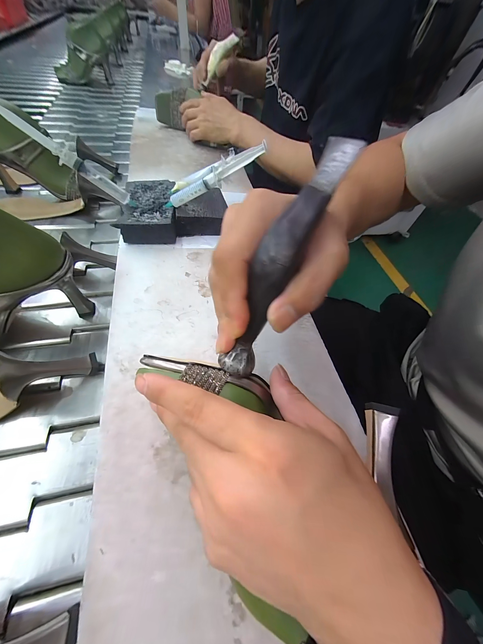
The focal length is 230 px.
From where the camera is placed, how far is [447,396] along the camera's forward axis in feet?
0.854

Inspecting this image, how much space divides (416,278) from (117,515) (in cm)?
177.2

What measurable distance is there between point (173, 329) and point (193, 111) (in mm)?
572

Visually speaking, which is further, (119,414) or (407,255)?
(407,255)

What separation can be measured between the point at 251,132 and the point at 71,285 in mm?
478

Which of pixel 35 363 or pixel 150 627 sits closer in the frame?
pixel 150 627

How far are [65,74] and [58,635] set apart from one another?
155.7 cm

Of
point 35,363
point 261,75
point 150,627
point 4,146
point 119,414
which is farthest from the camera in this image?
point 261,75

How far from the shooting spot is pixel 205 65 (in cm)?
52.2

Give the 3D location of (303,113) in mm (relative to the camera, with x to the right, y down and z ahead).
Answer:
(143, -483, 522)

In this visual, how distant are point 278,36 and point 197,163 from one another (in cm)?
37.9

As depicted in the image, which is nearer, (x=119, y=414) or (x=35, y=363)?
(x=119, y=414)

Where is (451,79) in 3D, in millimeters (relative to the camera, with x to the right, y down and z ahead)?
(923, -1065, 992)

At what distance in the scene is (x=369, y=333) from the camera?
1.594ft

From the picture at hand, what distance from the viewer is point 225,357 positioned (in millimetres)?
165

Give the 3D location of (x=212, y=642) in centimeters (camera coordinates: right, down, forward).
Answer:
(-1.9, 21.0, 14.7)

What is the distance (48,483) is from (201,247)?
33.0cm

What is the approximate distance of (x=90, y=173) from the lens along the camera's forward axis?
297 millimetres

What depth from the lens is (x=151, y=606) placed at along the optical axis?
151 millimetres

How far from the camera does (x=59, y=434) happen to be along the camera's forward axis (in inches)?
9.69

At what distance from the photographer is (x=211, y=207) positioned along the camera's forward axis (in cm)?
36.2

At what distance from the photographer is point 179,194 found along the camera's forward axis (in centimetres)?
33.1

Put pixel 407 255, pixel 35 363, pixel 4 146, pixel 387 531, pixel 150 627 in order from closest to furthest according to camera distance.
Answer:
pixel 387 531, pixel 150 627, pixel 35 363, pixel 4 146, pixel 407 255
